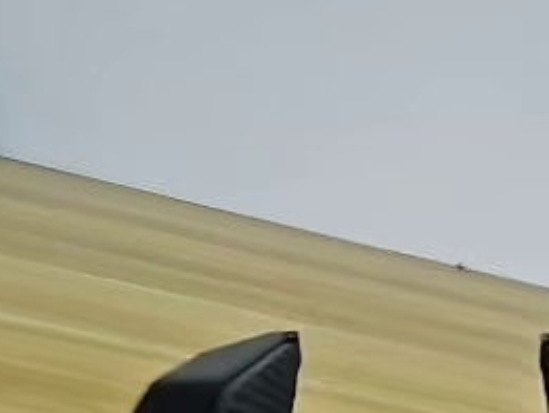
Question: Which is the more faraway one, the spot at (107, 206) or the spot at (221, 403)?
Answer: The spot at (107, 206)

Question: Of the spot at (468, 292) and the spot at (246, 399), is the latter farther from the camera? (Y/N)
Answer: N

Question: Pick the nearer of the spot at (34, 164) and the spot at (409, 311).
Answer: The spot at (409, 311)

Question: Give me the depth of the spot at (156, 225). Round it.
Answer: 0.77m

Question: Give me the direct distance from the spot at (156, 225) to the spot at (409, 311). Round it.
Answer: 0.31m

